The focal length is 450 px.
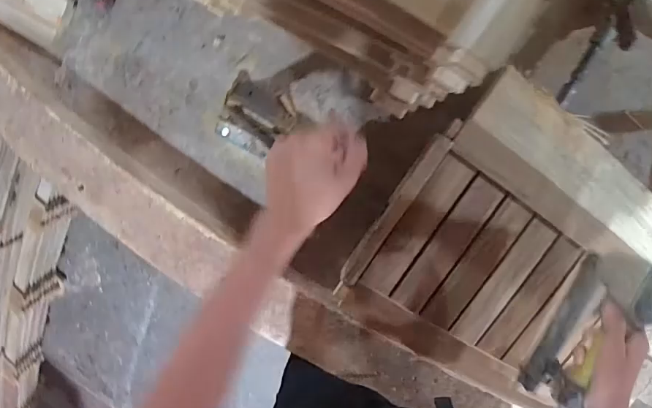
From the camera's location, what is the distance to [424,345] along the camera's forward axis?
61.2 centimetres

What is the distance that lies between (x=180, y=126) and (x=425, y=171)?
346mm

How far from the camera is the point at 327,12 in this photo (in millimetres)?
432

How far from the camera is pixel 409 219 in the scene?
580mm

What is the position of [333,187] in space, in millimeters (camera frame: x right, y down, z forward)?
(7, -15, 434)

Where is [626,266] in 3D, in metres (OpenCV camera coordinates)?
(0.310, 0.065, 0.391)

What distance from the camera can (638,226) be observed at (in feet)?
1.806

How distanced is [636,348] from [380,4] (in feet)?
1.434

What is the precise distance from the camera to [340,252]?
0.641 m

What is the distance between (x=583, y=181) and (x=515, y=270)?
0.159m

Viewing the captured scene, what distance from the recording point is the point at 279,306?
589mm

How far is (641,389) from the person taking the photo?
1.925 ft

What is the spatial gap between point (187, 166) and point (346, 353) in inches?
13.35

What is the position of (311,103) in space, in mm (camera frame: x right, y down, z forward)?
(-22, -132, 588)

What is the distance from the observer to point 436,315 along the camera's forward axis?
612 millimetres

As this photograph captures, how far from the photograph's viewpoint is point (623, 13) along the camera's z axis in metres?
0.472
